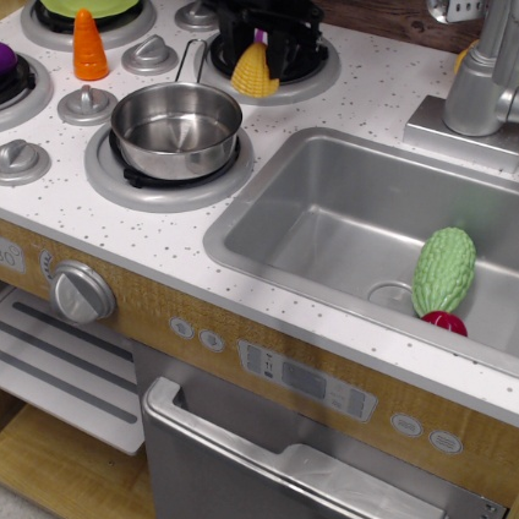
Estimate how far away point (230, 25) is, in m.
0.569
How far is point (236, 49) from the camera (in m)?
0.595
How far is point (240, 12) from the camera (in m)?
0.568
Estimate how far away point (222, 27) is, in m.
0.577
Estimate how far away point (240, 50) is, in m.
0.602
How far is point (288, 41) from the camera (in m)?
0.554
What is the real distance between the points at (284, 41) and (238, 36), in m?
0.050
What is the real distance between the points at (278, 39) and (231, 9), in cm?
4.5
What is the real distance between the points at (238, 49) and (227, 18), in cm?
3.5
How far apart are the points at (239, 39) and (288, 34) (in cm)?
5.6
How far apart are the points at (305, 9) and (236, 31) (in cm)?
6.4
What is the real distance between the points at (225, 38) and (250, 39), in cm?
3.3
